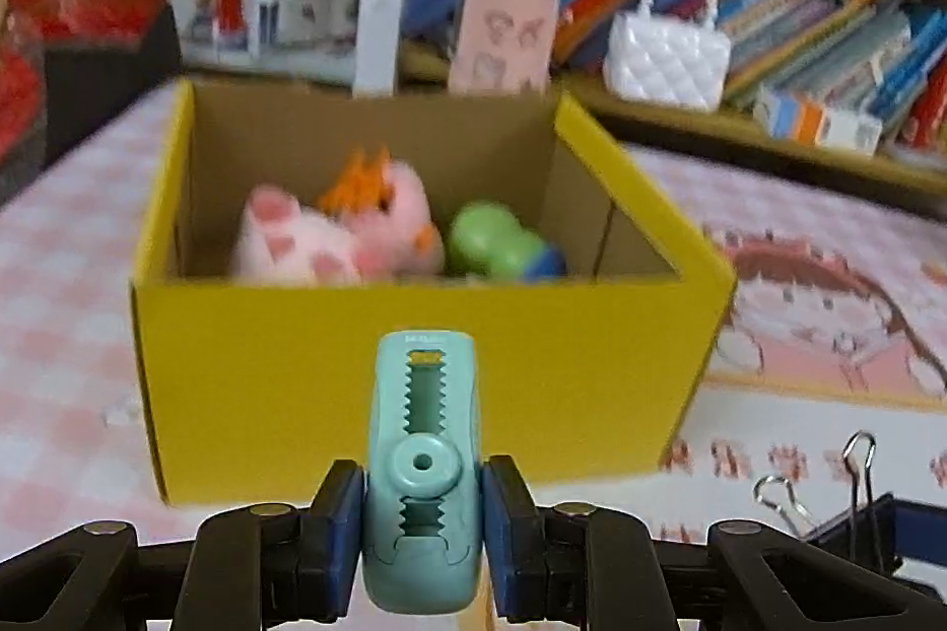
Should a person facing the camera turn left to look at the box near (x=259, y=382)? no
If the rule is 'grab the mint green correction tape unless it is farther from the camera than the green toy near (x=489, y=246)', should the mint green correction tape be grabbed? yes
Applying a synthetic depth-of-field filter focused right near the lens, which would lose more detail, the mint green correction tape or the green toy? the green toy
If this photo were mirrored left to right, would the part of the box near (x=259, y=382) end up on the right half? yes
